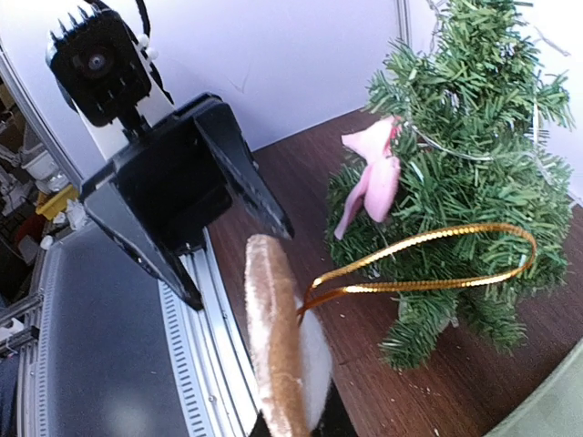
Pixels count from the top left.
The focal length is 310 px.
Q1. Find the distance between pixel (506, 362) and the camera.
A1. 33.0cm, roughly.

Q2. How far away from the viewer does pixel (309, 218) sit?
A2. Pixel (309, 218) sits about 59.6cm away.

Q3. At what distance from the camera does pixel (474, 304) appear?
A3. Approximately 23.1cm.

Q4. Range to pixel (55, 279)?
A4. Its depth is about 63.6cm.

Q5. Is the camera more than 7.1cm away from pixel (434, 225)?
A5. yes

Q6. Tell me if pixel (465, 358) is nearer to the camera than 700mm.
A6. yes

